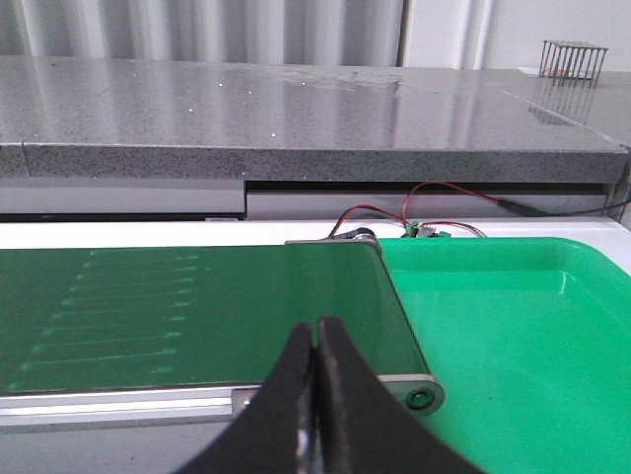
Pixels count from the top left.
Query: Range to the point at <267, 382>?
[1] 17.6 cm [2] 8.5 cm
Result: 2
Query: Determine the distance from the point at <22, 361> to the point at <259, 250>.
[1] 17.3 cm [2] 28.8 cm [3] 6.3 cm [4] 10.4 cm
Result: 1
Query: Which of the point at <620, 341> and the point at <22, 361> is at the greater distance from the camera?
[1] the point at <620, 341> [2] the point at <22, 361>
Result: 1
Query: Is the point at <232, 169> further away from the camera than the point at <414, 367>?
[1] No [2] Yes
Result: 2
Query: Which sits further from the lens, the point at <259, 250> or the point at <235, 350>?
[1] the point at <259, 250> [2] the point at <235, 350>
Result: 1
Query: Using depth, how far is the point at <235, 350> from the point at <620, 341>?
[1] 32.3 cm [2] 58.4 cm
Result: 1
